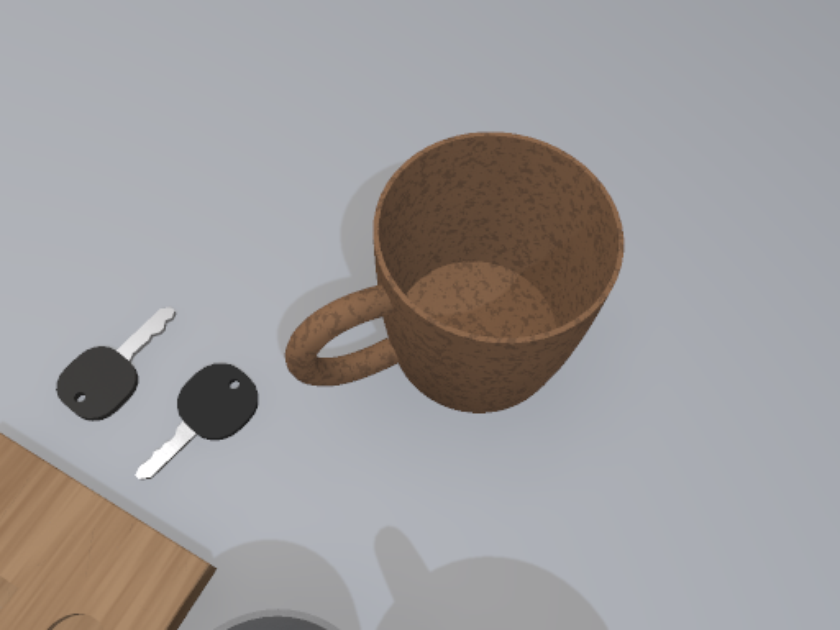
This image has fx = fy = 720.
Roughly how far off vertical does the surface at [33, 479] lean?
90°
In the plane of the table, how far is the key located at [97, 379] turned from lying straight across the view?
53°
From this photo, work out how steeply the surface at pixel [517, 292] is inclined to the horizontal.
0°
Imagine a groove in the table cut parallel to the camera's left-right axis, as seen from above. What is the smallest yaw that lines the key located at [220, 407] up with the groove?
50°
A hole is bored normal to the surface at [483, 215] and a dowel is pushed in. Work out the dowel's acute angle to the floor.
4°
